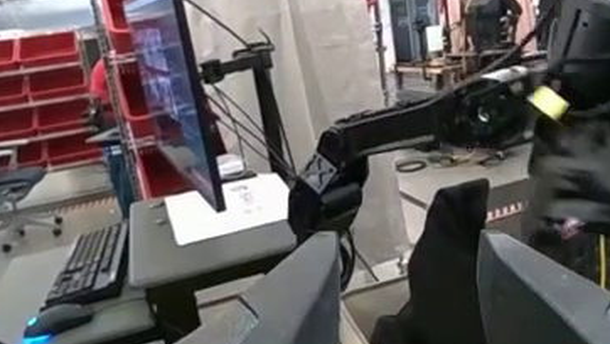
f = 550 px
1. The spot at (x=285, y=167) is it farther from camera than the spot at (x=444, y=24)?
(a) No
(b) Yes
a
2. The spot at (x=481, y=80) is it farther from camera than the spot at (x=120, y=71)?
(a) Yes
(b) No
b
3. The spot at (x=315, y=103) is it farther from camera than the spot at (x=81, y=274)?
(a) No
(b) Yes
b
4. Along the viewing direction, how far away is the spot at (x=147, y=150)?
(a) 1.6 m
(b) 2.4 m
(c) 1.1 m
b
